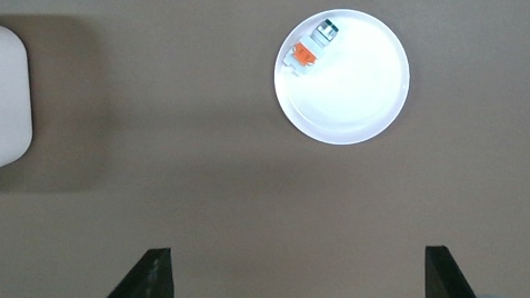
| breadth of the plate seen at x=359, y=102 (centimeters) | 18.7 |
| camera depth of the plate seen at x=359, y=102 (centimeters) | 60.6 |
